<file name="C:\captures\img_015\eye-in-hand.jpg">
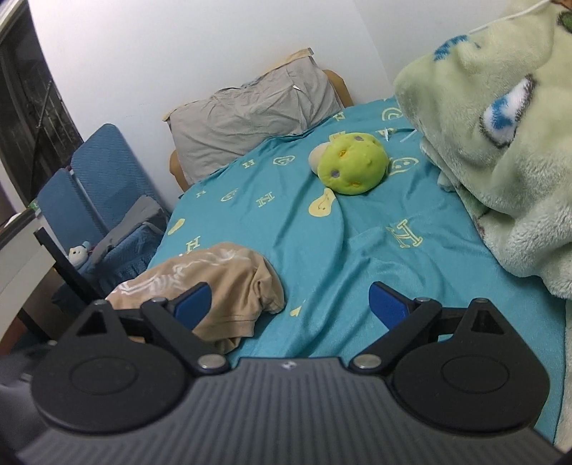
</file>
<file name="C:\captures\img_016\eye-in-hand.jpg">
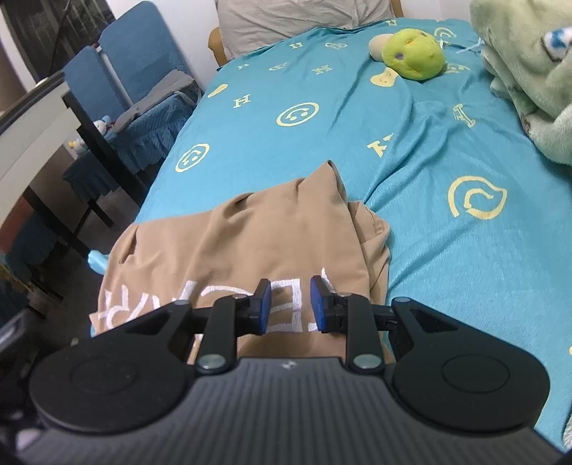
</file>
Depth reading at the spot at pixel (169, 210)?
~37.4 centimeters
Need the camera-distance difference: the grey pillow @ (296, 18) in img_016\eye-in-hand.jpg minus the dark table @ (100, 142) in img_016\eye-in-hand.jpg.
~10.4 centimeters
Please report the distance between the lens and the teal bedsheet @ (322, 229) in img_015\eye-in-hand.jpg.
~41.2 centimeters
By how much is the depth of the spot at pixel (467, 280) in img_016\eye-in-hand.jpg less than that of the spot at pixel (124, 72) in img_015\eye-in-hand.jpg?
80.1 centimeters
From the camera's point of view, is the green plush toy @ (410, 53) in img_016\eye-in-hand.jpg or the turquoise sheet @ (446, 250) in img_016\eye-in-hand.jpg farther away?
the green plush toy
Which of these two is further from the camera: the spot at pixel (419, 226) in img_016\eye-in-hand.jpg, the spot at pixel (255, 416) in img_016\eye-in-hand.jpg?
the spot at pixel (419, 226) in img_016\eye-in-hand.jpg
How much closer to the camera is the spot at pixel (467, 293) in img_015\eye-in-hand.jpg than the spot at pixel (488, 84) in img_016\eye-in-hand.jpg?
11.2 centimeters
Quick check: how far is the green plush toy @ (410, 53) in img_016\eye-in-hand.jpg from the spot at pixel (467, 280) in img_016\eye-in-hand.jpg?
~43.6 centimeters
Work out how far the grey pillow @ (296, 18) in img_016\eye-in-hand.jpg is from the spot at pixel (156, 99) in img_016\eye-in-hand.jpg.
~64.2 centimeters
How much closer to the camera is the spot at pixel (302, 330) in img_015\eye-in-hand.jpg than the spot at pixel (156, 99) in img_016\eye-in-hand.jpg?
65.5 centimeters
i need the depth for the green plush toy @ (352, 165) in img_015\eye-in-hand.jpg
~45.0 centimeters
